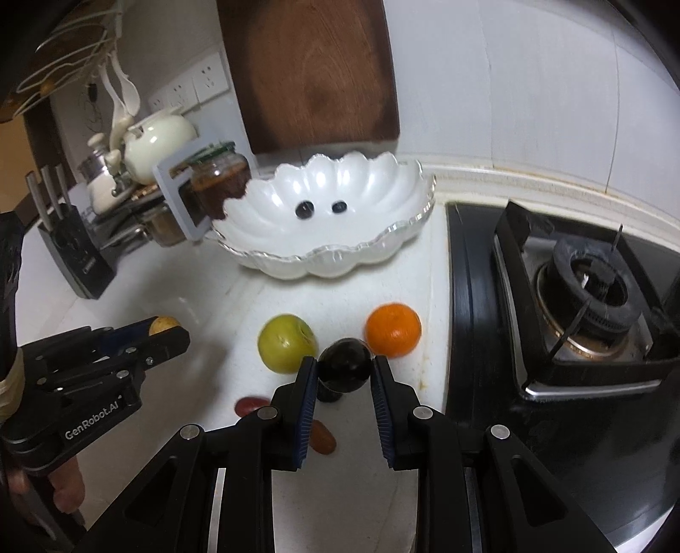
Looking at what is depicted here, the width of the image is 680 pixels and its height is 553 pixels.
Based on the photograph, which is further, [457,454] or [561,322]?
[561,322]

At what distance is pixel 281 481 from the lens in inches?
5.88

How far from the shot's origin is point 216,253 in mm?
380

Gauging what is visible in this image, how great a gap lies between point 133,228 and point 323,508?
0.61m

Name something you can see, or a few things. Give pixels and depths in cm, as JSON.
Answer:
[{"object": "dark purple plum", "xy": [344, 369], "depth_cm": 11.6}]

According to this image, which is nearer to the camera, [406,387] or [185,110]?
[406,387]

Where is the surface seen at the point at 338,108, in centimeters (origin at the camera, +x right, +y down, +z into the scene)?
(-0.8, -27.7, 32.5)

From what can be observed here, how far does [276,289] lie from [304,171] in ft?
0.75

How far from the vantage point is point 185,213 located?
0.37 meters

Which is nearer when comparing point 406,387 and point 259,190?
point 406,387

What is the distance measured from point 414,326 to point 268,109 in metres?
0.41

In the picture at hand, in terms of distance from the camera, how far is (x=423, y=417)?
7.3 centimetres

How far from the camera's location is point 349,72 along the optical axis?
27.7cm

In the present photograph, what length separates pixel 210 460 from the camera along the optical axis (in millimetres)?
61

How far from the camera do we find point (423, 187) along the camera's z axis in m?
0.30

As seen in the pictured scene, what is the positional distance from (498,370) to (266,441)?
0.18m

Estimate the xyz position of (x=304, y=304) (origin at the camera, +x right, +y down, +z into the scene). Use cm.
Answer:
(-4.1, 1.2, 27.0)

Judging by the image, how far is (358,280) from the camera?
0.28 m
